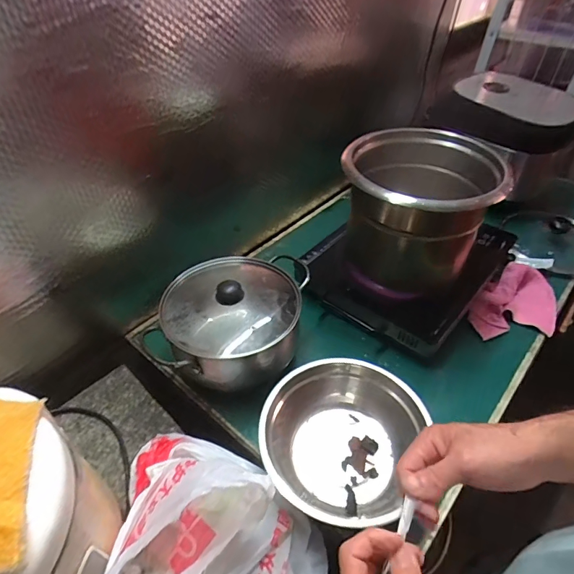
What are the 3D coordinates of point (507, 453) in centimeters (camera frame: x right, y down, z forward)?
(18.1, 13.7, 33.6)

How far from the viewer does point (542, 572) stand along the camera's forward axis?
322mm

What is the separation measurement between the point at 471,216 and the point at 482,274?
327 millimetres

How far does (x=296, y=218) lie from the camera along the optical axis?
108.3 centimetres

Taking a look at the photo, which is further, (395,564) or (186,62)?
(186,62)

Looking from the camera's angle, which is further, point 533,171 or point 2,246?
point 533,171

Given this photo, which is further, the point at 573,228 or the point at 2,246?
the point at 573,228

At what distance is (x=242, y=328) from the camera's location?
624 millimetres

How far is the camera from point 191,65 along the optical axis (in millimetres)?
632

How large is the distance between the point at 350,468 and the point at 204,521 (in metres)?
0.21

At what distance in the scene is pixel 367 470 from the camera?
1.912ft

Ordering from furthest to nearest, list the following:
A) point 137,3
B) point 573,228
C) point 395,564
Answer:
1. point 573,228
2. point 137,3
3. point 395,564

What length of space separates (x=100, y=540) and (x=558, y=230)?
111.2cm

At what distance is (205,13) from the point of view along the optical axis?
60.4 centimetres

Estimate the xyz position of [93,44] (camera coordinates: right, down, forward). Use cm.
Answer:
(-24.6, -30.8, 51.8)

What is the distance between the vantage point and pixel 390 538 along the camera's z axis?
13.05 inches

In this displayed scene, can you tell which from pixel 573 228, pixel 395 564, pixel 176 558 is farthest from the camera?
pixel 573 228

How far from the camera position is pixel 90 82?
1.769 feet

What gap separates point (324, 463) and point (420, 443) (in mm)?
261

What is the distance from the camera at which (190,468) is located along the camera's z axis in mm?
466

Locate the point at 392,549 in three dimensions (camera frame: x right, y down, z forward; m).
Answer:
(0.085, 0.211, 0.328)

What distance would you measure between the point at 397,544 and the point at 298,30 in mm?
844

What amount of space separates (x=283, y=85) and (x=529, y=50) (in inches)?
46.18
